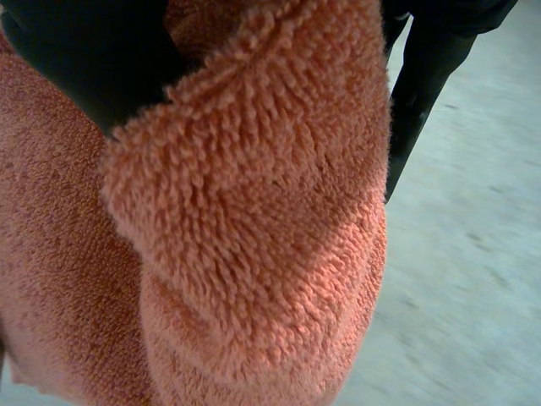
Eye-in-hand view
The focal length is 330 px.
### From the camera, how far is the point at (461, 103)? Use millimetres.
approximately 726 millimetres

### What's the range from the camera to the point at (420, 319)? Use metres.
approximately 0.492 metres

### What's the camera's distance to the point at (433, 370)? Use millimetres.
approximately 460 millimetres

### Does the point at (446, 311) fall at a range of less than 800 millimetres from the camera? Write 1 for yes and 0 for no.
1

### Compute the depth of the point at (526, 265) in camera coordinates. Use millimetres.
approximately 558 millimetres

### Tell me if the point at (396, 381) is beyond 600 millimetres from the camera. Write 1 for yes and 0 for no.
0

